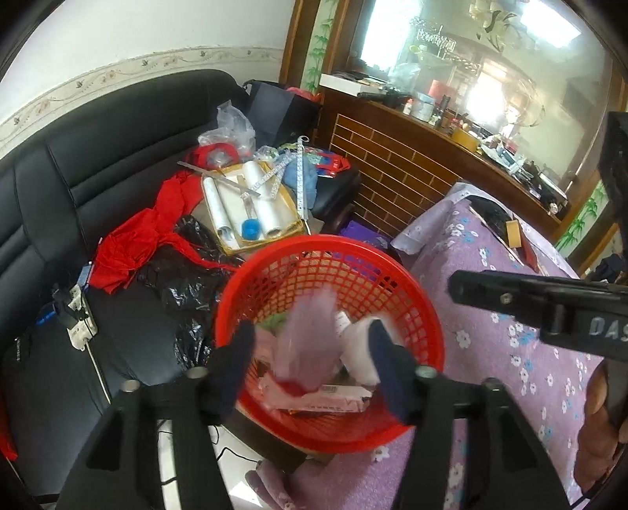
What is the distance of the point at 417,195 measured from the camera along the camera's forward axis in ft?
2.949

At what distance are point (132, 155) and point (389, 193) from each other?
1026mm

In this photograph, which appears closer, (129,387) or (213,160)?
(129,387)

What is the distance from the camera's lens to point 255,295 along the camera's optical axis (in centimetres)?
23.4

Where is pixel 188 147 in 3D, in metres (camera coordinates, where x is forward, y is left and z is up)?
(0.759, 0.473, 0.440)

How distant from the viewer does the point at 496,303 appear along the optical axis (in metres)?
0.095

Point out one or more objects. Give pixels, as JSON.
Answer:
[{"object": "black sofa", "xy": [98, 165]}]

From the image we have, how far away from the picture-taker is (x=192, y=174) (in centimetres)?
73.4

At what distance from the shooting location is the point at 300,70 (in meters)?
0.993

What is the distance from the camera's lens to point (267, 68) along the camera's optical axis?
1.077m

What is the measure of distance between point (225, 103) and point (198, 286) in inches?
27.11

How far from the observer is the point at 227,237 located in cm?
62.7

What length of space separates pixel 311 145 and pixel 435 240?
78.3cm

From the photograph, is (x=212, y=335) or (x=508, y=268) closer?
(x=508, y=268)

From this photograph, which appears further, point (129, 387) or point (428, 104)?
point (428, 104)

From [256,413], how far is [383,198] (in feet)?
3.370

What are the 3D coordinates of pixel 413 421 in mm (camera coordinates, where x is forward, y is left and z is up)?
(62, -34, -53)

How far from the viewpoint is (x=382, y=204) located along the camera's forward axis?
3.411 feet
